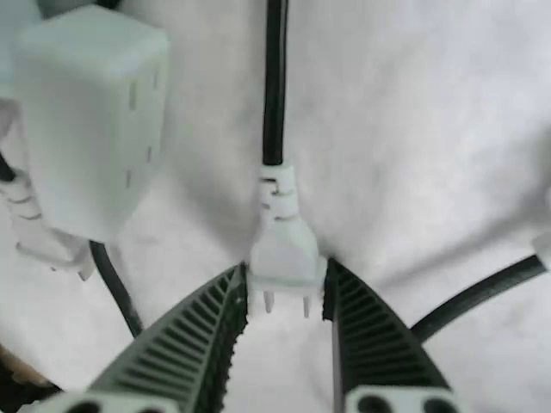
Tell me the distance from the viewpoint to point 388,211. Answer: 0.10 m.
Depth estimate for the white two-prong plug located at 283,245, please. Answer: 0.11 m.
From the camera's point of view, which is nearer: point 511,360 or point 492,173? Answer: Point 492,173.
how far is the white two-prong plug located at 283,245 from point 142,213 in real life Answer: 0.05 m.
What's the depth of point 266,212 in this frame? Answer: 0.11 m.
How far is point 434,119 from where the picture was taken? Answer: 0.09 m.
